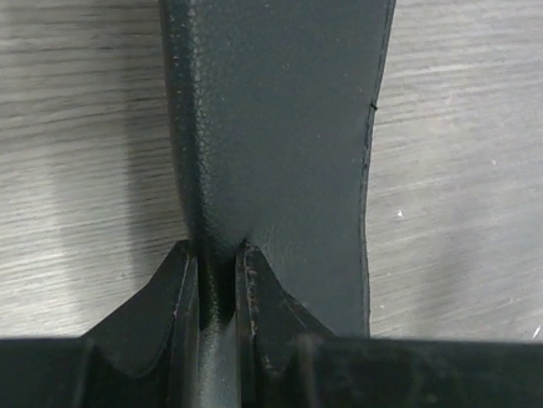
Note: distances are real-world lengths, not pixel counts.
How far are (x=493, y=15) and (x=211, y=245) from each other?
15.9 cm

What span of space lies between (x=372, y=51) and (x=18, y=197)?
0.118 metres

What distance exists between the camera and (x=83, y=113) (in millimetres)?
164

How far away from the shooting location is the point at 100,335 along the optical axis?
80 mm

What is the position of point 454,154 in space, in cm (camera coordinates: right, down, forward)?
(8.3, -2.3, 25.5)

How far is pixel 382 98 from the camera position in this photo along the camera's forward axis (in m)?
0.218

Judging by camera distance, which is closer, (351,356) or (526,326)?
(351,356)

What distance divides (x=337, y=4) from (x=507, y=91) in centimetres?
14.5

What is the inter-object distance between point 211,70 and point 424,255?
19.2cm

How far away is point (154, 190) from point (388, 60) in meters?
0.103

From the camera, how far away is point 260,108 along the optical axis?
0.134 m

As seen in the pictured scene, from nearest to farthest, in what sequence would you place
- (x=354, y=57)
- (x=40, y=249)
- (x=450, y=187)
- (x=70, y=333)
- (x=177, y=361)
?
(x=177, y=361), (x=354, y=57), (x=40, y=249), (x=70, y=333), (x=450, y=187)

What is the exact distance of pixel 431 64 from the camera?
0.222 m

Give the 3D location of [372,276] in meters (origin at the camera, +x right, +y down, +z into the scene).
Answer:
(0.048, 0.035, 0.269)

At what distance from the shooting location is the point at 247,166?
142 mm

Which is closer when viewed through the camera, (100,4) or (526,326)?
(100,4)

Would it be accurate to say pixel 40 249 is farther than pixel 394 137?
No

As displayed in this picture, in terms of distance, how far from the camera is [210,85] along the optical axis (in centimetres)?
12.2

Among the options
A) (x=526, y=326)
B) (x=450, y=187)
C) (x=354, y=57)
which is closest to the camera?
(x=354, y=57)

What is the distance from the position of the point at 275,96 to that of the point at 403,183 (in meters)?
0.128

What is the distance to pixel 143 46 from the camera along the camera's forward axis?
0.535ft

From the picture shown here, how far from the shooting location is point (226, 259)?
0.495 feet

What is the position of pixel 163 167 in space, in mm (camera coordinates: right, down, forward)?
(-38, -13, 187)
